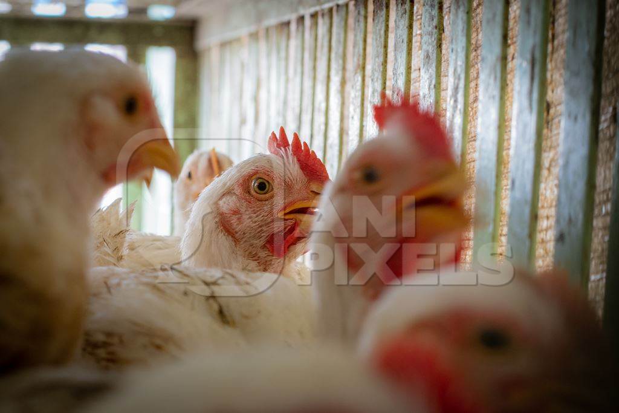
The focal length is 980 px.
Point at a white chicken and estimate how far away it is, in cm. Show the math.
Position in the image: (196, 182)
Edges: (174, 234), (214, 149)
Size in pixels = √((214 − 174)² + (234 − 149)²) = 94 px
Physical size ≈ 10.0 cm
Distance = focal length × physical size ÷ size in pixels = 980 × 10.0 ÷ 94 = 104.3 cm
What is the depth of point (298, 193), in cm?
74.4
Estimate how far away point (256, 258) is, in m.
0.75
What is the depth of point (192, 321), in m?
0.58
